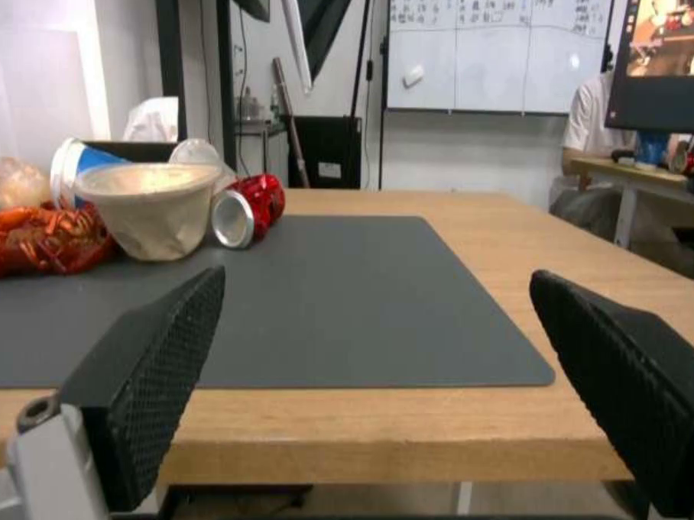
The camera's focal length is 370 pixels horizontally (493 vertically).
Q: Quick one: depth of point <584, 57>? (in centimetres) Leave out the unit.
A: 246.3
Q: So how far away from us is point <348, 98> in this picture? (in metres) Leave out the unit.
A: 2.703
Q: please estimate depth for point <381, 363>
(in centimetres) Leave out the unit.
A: 24.2
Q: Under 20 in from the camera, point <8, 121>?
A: Nope
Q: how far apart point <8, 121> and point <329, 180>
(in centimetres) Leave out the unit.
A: 214.4
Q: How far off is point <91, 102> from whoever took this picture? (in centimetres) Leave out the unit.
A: 73.6
